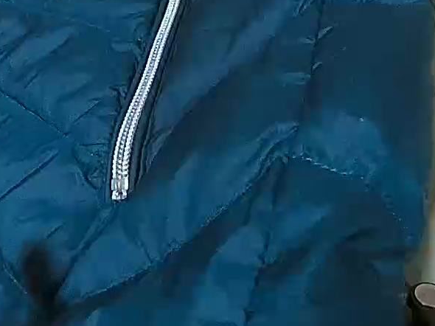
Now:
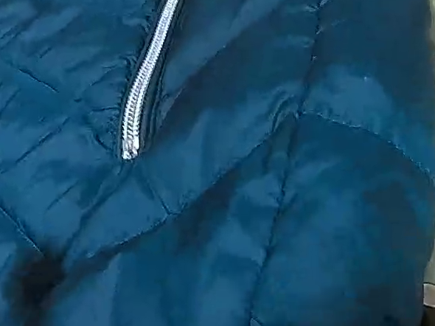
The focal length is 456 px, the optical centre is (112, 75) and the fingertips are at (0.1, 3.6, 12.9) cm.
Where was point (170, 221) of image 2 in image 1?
[153, 270]
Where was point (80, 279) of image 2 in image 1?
out of view
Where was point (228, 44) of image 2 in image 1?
[223, 78]
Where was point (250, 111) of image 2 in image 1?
[238, 155]
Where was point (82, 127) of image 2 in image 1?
[70, 163]
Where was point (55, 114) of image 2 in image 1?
[44, 147]
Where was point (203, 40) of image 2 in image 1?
[197, 71]
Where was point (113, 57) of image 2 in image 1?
[104, 87]
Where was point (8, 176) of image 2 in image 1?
out of view
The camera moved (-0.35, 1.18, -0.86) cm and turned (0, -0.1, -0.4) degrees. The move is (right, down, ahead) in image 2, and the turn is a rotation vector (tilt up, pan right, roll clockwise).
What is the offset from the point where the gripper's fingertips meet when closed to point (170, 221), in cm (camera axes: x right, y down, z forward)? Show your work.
In image 1: (153, 270)
Lens distortion: too large to triangulate
Depth by eye ~ 11.0 cm
Right of the camera ~ 1.5 cm
Down from the camera ~ 3.7 cm
From the fingertips = (right, down, depth) - fingertips = (1.5, 3.7, 11.0) - (0.1, 3.6, 12.9) = (1.4, 0.1, -1.9) cm
Between the fingers? yes
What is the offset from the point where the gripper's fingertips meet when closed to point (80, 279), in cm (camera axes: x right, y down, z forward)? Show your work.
In image 1: out of view, so can't triangulate
Depth by eye ~ 11.1 cm
Right of the camera ~ -0.8 cm
Down from the camera ~ 5.4 cm
From the fingertips = (right, down, depth) - fingertips = (-0.8, 5.4, 11.1) - (0.1, 3.6, 12.9) = (-0.9, 1.8, -1.8) cm
Between the fingers? maybe
